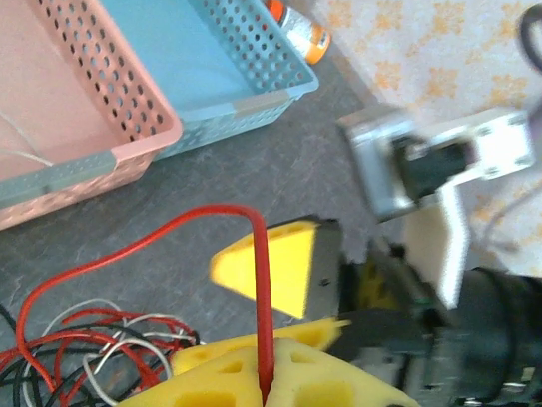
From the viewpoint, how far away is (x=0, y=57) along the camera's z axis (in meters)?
0.339

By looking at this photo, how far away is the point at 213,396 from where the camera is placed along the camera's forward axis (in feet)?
0.229

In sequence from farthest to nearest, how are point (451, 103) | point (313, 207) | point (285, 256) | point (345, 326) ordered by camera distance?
point (451, 103) → point (313, 207) → point (285, 256) → point (345, 326)

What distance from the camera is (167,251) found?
0.342 meters

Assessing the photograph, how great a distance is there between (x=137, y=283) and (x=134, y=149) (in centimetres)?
11.1

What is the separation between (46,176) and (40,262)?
8.8 centimetres

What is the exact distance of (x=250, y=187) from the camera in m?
0.432

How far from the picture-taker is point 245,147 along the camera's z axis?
1.503 ft

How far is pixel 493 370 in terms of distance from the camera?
0.504 feet

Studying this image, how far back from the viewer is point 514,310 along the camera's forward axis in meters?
0.157

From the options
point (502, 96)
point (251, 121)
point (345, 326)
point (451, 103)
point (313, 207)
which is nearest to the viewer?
point (345, 326)

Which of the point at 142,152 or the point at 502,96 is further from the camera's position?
the point at 502,96

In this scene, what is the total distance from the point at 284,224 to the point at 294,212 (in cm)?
22.5

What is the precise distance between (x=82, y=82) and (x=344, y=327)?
13.68 inches

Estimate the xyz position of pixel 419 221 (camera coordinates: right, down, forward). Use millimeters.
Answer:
(62, 8, 164)

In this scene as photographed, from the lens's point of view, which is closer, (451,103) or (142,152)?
(142,152)

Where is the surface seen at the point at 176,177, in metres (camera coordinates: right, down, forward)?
(-0.093, -0.025, 0.385)

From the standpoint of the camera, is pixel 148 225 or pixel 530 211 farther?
pixel 530 211

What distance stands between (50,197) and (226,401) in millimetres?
255

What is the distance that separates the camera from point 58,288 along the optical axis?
281 millimetres

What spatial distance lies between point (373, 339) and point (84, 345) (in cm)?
23.1

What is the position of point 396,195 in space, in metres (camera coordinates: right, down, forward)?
(0.046, -0.003, 0.144)

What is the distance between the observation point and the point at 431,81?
0.646m
